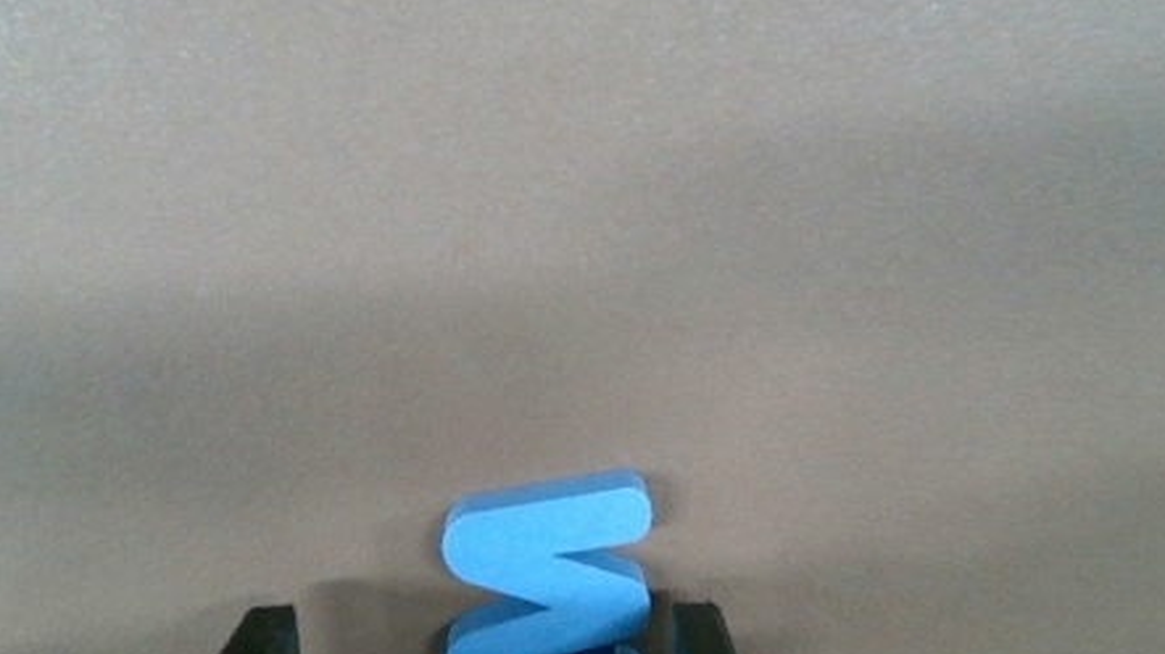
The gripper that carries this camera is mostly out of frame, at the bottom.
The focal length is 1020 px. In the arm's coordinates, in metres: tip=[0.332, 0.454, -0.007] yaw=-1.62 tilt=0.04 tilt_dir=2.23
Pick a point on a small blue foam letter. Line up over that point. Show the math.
Small blue foam letter: at (541, 650)
Where the gripper would land: (484, 644)
Error right in the picture ≈ 0.009 m
Error up in the picture ≈ 0.003 m
Picture right, in the arm's axes = (cos(yaw), sin(yaw)) = (cos(-1.62), sin(-1.62)) = (-0.049, -0.999)
Picture up, in the arm's axes = (-sin(yaw), cos(yaw)) = (0.999, -0.049)
Move = error right × picture right + error up × picture up = 0.009 × (-0.049, -0.999) + 0.003 × (0.999, -0.049) = (0.003, -0.009) m
Target = tip + move = (0.332, 0.454) + (0.003, -0.009) = (0.335, 0.445) m
Length of the move = √(0.003² + (-0.009)²) = 0.009 m
Lined up already (within 0.02 m)? 0.009 < 0.02, so yes
